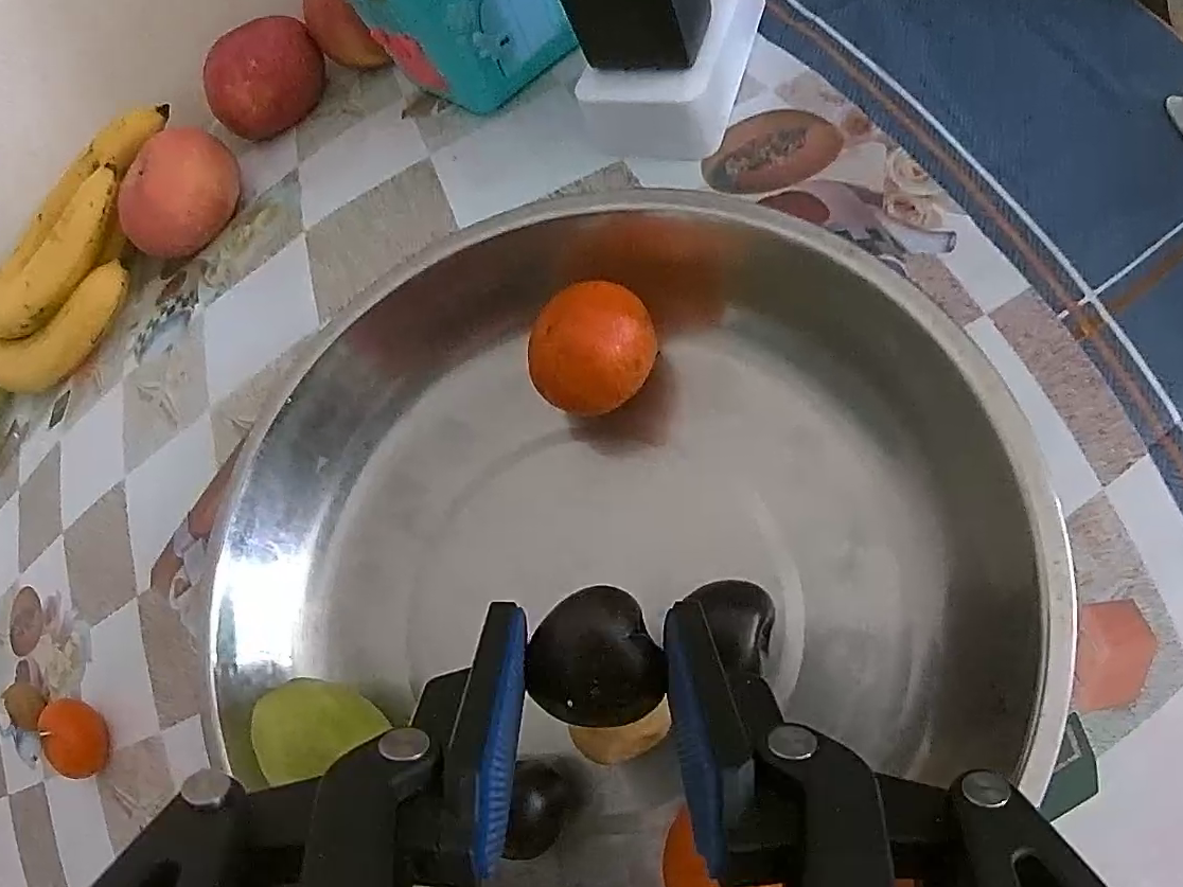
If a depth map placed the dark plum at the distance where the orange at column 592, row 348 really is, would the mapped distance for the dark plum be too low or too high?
too high
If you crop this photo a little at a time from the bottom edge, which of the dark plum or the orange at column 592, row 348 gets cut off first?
the dark plum
